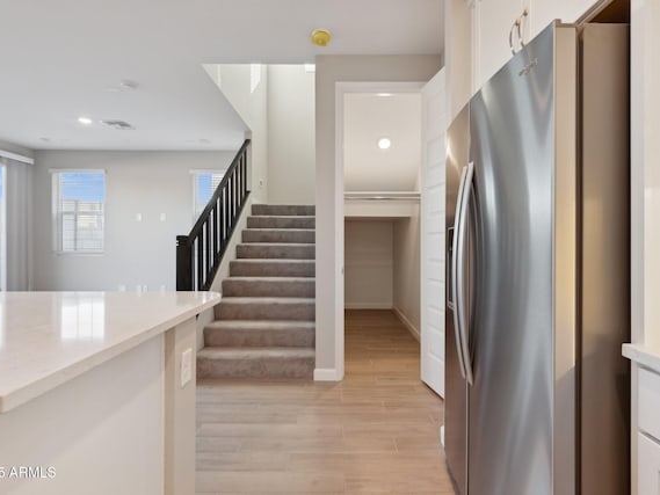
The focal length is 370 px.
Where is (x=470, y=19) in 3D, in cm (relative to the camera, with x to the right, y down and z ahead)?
(80, -129, 206)

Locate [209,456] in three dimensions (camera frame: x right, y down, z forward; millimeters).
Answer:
(-630, 1094, 1959)

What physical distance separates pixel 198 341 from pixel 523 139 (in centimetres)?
307

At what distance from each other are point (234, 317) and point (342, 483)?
218 centimetres

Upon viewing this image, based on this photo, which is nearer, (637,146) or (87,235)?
(637,146)

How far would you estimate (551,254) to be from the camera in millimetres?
898

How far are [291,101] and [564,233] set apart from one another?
19.6ft

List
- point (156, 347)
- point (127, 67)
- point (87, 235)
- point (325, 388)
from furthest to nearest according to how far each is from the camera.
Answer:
point (87, 235) → point (127, 67) → point (325, 388) → point (156, 347)

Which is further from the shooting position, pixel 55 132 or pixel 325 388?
pixel 55 132

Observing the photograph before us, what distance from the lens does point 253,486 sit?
172cm

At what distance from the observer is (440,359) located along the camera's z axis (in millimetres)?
2650

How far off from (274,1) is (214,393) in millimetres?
2747

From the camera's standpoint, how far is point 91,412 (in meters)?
0.80

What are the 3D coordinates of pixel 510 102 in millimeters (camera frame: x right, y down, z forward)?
(537, -429, 1072)

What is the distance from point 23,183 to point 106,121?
2.61 meters

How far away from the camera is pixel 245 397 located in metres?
2.70

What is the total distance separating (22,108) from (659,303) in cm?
597

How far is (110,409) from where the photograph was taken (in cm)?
87

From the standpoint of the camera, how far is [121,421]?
0.91 meters

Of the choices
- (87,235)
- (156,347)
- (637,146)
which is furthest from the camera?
(87,235)

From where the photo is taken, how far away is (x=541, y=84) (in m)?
0.93

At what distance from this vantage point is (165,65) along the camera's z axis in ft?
10.9
